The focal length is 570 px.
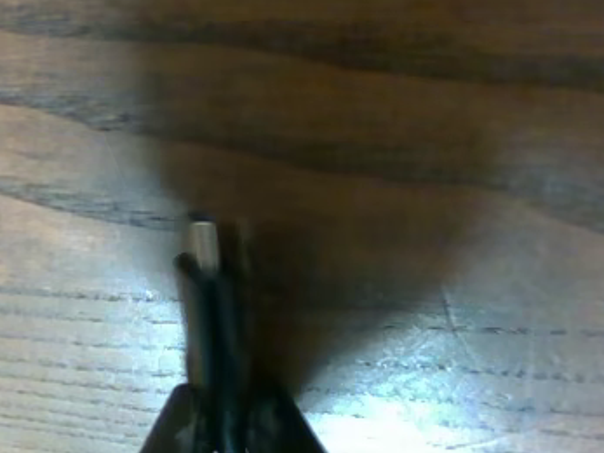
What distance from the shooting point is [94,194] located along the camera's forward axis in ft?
0.263

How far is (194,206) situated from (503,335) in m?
0.048

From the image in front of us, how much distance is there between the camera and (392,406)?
95mm

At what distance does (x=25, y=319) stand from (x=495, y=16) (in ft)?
0.277

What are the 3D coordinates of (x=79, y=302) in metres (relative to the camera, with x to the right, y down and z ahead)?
(-0.037, 0.013, 0.090)

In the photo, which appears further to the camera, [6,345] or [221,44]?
[6,345]

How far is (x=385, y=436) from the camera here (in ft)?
0.322

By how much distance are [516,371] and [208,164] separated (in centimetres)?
5.5

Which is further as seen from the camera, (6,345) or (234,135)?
(6,345)

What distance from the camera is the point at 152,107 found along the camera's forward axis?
7.3cm

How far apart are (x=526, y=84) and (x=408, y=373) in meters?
0.046

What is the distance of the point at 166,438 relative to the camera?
73 millimetres

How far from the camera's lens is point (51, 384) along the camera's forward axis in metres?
0.100

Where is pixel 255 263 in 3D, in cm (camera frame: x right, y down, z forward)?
(-0.7, 0.6, 8.4)

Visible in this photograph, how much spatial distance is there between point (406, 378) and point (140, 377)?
0.147ft

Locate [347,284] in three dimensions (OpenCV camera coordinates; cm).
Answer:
(0.6, 0.8, 8.4)

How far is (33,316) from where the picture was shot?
9.3 centimetres

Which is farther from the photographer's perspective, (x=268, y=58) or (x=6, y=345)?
(x=6, y=345)

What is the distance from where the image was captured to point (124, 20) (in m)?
0.068

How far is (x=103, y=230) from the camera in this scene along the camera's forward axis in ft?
0.273
